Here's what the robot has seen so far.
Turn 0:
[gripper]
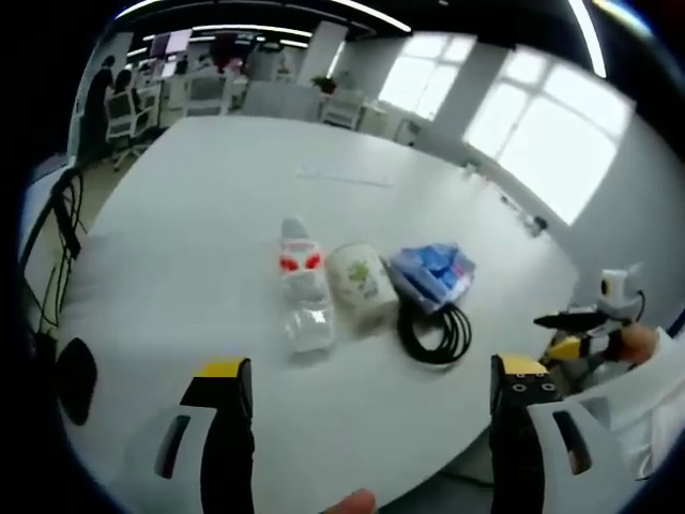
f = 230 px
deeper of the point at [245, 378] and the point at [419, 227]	the point at [419, 227]
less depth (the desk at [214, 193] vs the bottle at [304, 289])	the bottle
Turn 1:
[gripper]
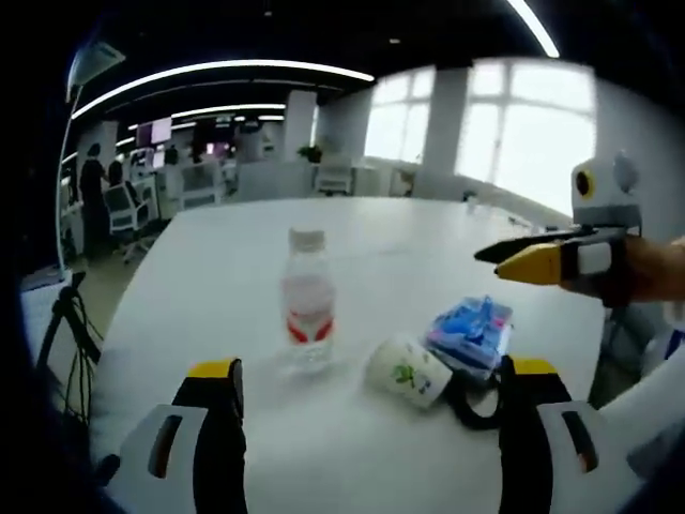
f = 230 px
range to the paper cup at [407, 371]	209 millimeters
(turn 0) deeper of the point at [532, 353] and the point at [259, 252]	the point at [532, 353]
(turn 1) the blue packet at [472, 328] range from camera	281 millimeters
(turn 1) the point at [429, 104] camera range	2712 millimeters
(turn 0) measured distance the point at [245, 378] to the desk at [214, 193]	378 millimeters
